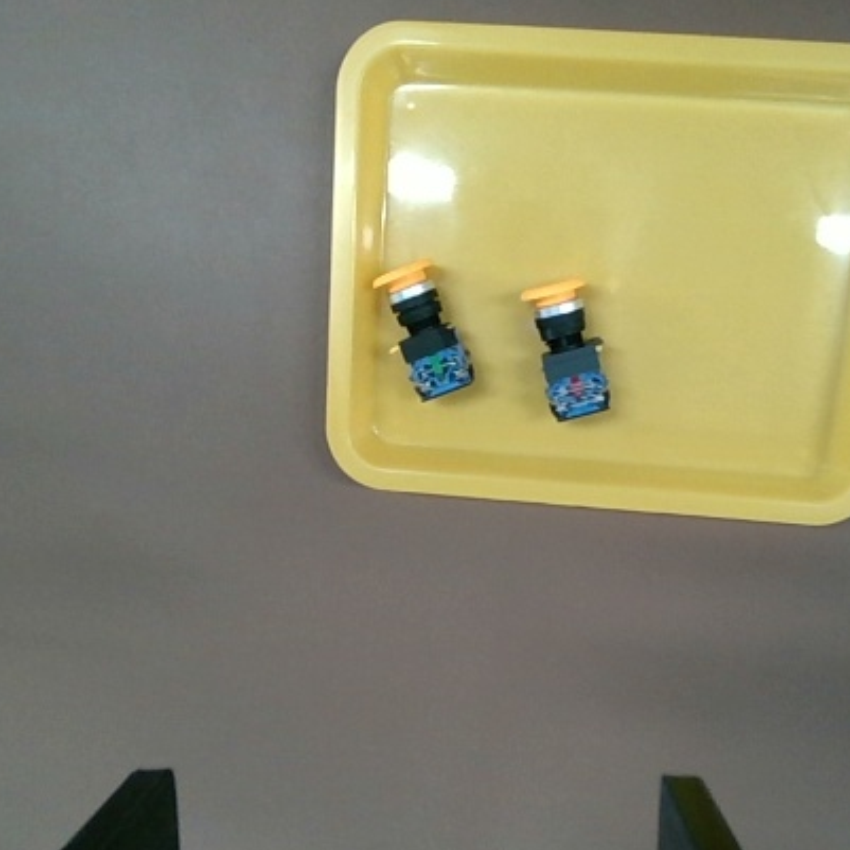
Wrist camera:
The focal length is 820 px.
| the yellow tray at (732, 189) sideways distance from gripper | right: 16.3 cm |
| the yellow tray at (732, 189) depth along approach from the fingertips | 34.1 cm |
